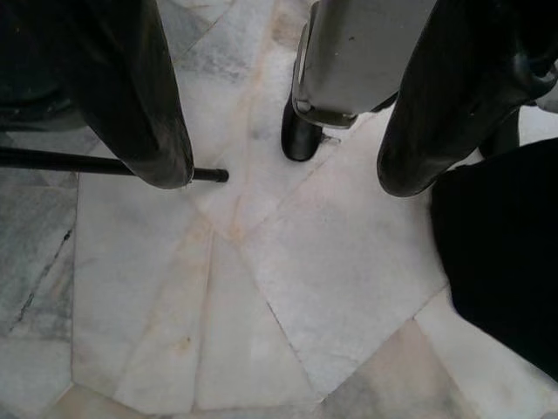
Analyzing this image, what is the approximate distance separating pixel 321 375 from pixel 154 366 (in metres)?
0.311

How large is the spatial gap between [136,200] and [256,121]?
0.264 m

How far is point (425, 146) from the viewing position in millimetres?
76

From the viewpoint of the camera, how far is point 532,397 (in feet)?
2.133

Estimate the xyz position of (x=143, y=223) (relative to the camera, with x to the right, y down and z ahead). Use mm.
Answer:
(-251, 14, 640)

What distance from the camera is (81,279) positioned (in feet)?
2.100

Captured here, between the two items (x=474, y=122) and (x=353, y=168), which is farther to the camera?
(x=353, y=168)

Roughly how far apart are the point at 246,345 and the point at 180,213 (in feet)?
0.894

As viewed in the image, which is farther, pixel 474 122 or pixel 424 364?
pixel 424 364

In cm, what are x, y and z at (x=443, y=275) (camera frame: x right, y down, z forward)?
(30.6, 11.2, 64.8)

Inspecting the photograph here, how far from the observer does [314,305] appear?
646 millimetres

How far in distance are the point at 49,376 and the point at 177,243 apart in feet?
1.137

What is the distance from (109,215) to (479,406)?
2.553 ft

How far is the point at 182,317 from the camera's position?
0.644 m

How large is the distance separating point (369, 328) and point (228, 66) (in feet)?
1.800

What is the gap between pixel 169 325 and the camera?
2.114 feet

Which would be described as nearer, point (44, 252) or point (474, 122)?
point (474, 122)

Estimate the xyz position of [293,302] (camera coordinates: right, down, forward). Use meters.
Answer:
(0.025, 0.161, 0.646)

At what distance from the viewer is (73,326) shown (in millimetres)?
641

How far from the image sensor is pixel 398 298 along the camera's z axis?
647 mm

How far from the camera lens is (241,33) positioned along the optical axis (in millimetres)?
636
